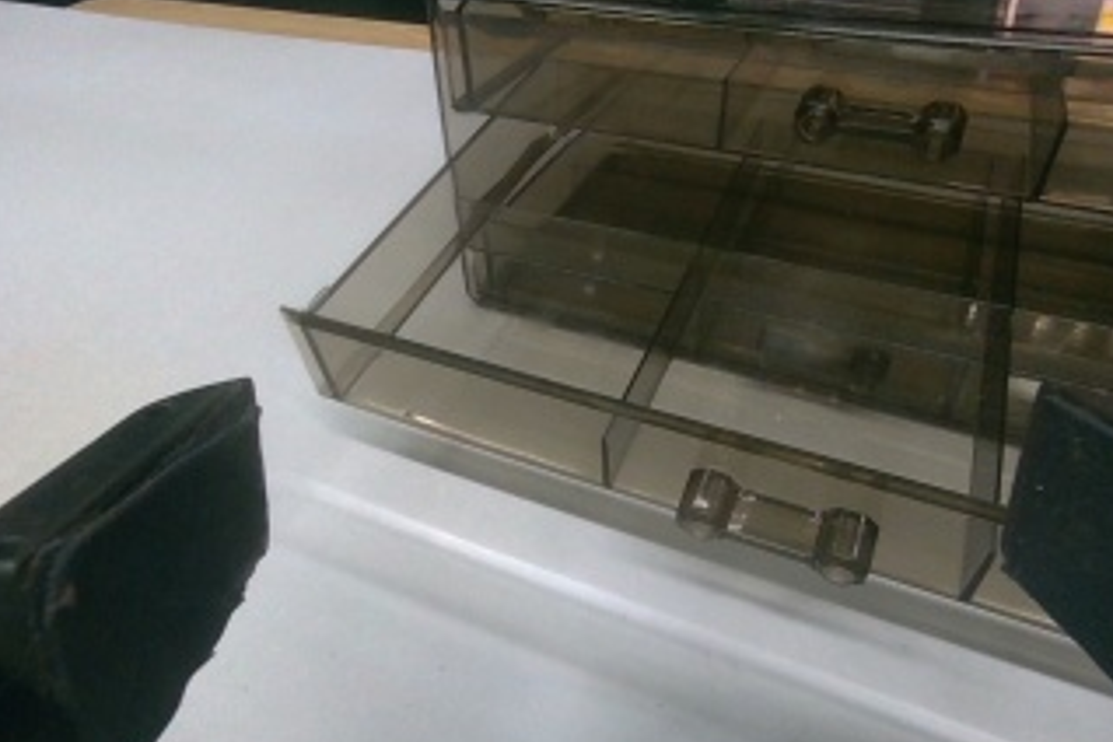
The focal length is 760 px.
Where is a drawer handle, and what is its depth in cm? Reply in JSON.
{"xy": [827, 537], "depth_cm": 13.5}
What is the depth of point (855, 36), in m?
0.163
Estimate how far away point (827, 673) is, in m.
0.164
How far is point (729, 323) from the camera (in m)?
0.221
